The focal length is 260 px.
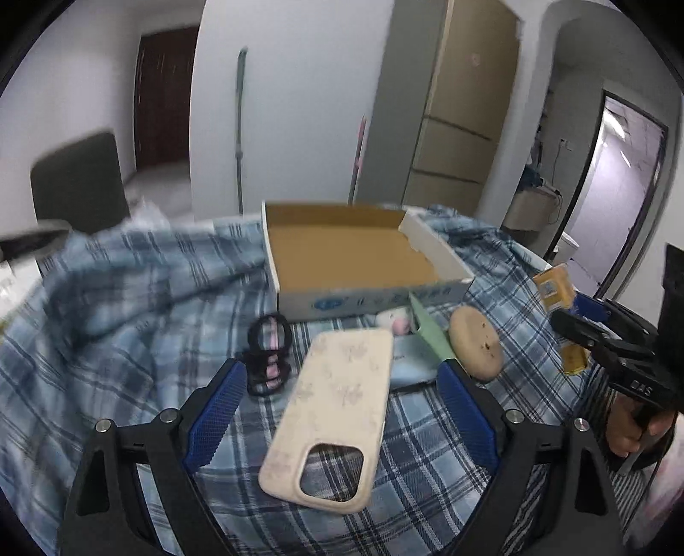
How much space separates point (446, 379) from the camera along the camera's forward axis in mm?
97

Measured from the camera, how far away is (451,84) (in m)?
0.765

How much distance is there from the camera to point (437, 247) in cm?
36.8

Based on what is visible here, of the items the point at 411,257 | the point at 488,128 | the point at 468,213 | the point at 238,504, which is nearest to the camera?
the point at 238,504

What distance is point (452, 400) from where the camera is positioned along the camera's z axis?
8.9 cm

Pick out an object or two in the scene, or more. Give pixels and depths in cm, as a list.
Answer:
- green case [430,329]: 19.5 cm
- box [351,257]: 35.2 cm
- round beige puff [477,347]: 22.2 cm
- cream phone case [338,411]: 16.2 cm
- plaid cloth [128,308]: 17.8 cm

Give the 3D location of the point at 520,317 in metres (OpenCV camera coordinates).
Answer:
(0.263, 0.042, 0.320)

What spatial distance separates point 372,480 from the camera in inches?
4.76

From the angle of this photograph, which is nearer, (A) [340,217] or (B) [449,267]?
(B) [449,267]

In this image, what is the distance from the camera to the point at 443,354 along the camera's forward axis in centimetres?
18.0

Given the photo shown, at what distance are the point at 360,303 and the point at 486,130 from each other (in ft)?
4.120

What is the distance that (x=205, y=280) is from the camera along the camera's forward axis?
0.244m

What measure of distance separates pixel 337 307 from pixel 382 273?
113 millimetres

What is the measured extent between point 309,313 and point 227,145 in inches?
47.57

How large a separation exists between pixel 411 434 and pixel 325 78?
1440 mm

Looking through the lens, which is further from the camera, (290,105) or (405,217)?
(290,105)

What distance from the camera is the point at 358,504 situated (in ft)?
0.354

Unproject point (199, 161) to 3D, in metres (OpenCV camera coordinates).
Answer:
(-0.702, -0.627, 1.050)
